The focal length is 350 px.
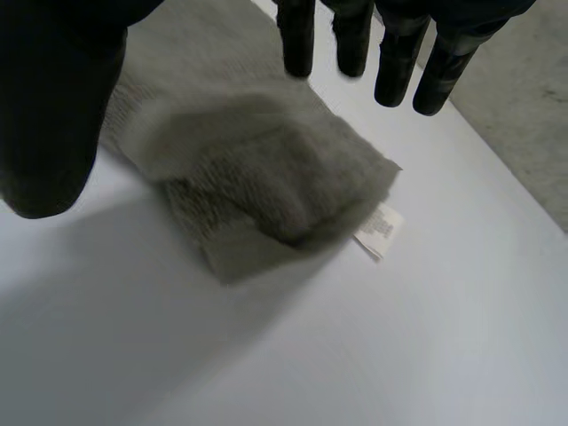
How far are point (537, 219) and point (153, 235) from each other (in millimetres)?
558

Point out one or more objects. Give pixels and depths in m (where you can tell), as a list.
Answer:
- towel (267, 177)
- white label (381, 231): 0.317 m

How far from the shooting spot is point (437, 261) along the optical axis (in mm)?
338

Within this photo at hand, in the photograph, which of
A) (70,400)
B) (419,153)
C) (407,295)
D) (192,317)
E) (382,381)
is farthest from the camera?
(419,153)

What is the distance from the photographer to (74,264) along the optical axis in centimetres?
18.5

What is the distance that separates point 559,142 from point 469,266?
323 mm

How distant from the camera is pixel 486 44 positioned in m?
0.540

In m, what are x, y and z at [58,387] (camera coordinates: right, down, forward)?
(-0.102, 0.081, 0.158)

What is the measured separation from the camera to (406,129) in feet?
1.466

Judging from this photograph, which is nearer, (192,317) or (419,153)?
(192,317)

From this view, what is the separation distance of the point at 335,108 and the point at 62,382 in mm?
338

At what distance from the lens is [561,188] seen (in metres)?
0.539

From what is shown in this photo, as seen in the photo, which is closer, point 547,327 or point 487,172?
point 547,327

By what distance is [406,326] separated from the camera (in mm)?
276

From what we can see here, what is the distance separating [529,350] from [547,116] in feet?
1.207

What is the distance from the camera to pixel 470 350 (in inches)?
11.83

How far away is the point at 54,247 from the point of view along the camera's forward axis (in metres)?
0.184

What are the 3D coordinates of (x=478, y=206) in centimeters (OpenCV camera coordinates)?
(25.1, -0.5, 44.1)
